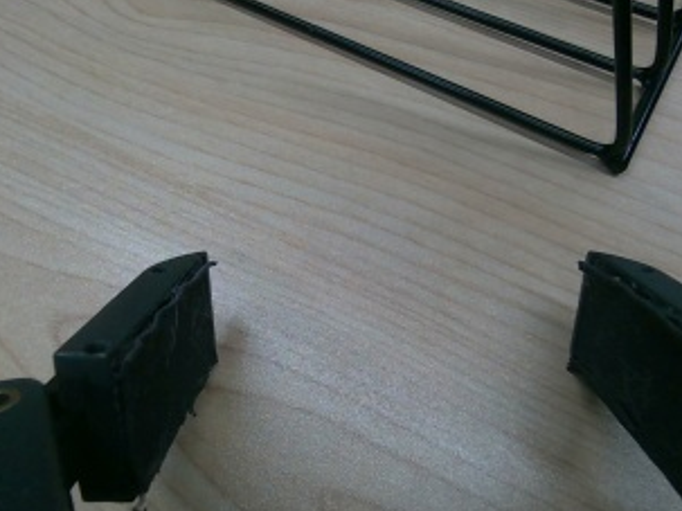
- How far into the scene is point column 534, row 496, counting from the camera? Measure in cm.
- The distance between the lens and point column 534, row 496 is 8.8cm.
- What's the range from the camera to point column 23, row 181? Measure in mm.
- The camera is separated from point column 23, row 181 by 126mm.
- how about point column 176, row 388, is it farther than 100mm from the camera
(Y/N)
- N.
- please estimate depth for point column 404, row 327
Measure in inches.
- In camera coordinates, point column 404, row 327 has a depth of 4.1in.
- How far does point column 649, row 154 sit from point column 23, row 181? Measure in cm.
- A string stretched from point column 23, row 181 to point column 649, row 154 would measure 16.2cm.
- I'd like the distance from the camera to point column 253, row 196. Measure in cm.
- The estimated depth of point column 253, row 196 from the camera is 12.2cm.
